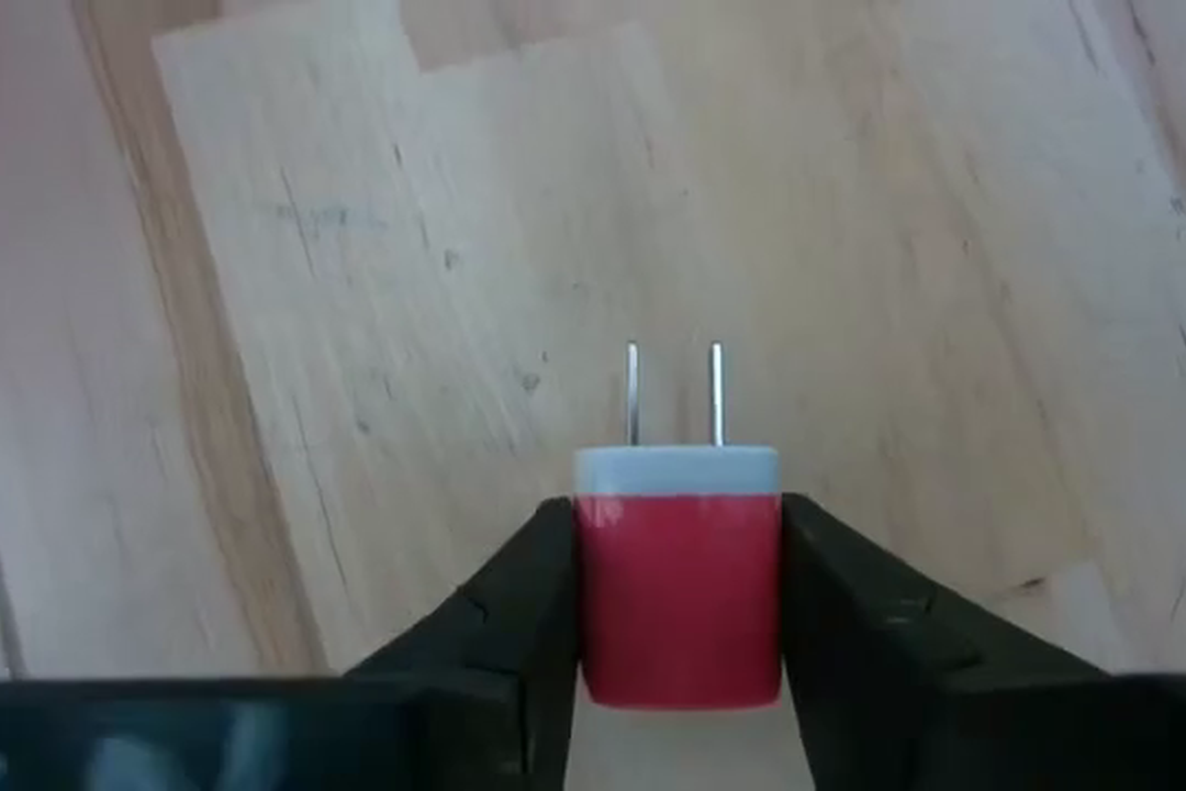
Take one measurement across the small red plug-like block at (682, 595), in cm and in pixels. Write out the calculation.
Physical size ~ 3.3 cm
Opposite edges: (676, 447), (688, 708)
Size in pixels = sqrt((688 - 676)**2 + (708 - 447)**2) = 261 px
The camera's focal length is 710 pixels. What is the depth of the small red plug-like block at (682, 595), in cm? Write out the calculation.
Distance from the camera = focal length * physical size / size in pixels = 710 * 3.3 / 261 = 9.0 cm
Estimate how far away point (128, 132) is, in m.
0.125
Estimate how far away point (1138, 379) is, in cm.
13.5
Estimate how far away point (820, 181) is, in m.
0.135
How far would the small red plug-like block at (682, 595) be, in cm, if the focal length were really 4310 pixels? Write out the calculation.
Distance from the camera = focal length * physical size / size in pixels = 4310 * 3.3 / 261 = 54.5 cm
